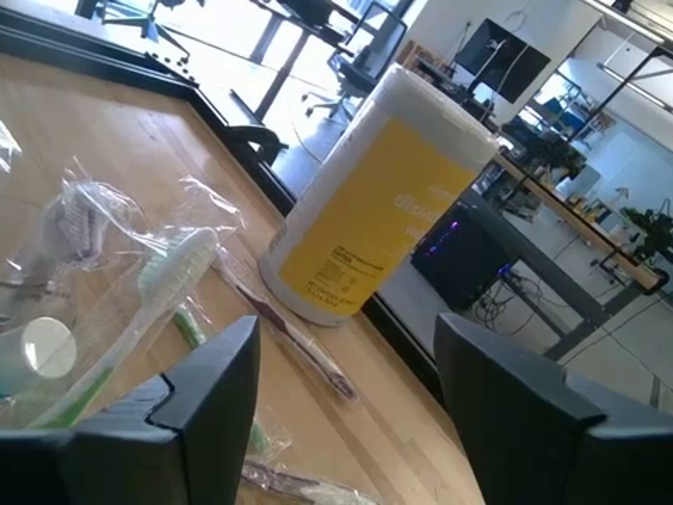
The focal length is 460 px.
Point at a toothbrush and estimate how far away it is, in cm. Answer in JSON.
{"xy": [300, 342], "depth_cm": 37.2}
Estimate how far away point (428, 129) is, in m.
0.324
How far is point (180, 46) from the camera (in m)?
3.275
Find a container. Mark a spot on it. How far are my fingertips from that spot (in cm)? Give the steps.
Where the fingertips would meet: pixel (355, 329), depth ~ 10.9 cm
Container: pixel (412, 152), depth ~ 33.4 cm
Forward = object depth - fingertip depth = 33.4 - 10.9 = 22.5 cm
Right of the fingertips ~ 6.4 cm
Down from the fingertips ~ -9.2 cm
Total distance = sqrt(forward**2 + right**2 + down**2) = sqrt(22.5**2 + 6.4**2 + (-9.2)**2) = 25.1 cm
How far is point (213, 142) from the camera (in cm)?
59.0
